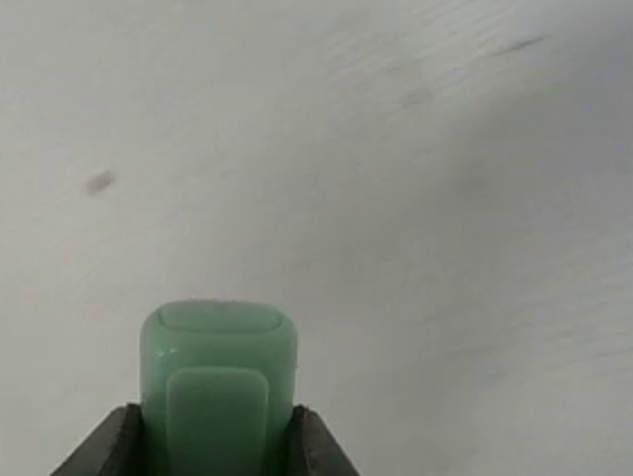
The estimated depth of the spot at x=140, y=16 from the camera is 29.5 cm.
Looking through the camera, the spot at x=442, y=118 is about 27.3 cm away.
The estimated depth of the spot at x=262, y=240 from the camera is 30.2 cm.
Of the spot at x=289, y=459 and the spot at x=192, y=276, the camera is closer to the spot at x=289, y=459.
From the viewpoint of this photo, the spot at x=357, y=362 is 30.3 cm away.
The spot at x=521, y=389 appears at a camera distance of 28.7 cm.
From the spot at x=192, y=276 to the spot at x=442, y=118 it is 10.4 cm.
